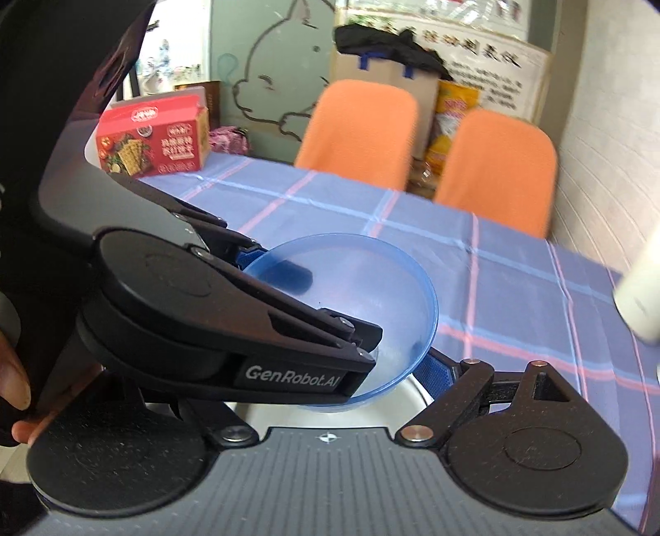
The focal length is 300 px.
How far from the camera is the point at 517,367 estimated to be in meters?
0.265

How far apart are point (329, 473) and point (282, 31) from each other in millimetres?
1737

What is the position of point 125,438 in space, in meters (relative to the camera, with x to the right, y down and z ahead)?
(-0.041, 0.034, 0.045)

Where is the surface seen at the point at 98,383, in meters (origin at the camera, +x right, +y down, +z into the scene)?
(-0.065, 0.032, 0.064)

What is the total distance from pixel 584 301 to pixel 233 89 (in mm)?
1871

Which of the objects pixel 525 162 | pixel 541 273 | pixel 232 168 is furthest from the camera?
pixel 525 162

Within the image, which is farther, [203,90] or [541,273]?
[203,90]

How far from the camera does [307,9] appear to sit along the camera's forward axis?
1.107 metres

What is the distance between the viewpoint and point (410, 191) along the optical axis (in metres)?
1.133

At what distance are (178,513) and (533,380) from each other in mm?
93

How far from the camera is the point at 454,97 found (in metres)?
1.053

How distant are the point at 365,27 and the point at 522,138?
78.7 cm

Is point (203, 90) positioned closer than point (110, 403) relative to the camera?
No

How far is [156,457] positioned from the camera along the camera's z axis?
0.140ft

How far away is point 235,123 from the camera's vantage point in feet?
5.420

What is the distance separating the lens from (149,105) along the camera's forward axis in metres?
0.467

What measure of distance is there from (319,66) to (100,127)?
3.881ft

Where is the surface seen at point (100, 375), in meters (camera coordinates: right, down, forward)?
(-0.065, 0.030, 0.066)

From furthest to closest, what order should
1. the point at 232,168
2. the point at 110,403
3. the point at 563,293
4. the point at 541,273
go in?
the point at 232,168, the point at 541,273, the point at 563,293, the point at 110,403

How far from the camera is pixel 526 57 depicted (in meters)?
0.851

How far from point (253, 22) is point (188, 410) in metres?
1.828

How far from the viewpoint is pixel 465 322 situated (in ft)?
1.020

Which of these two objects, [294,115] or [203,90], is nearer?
[203,90]
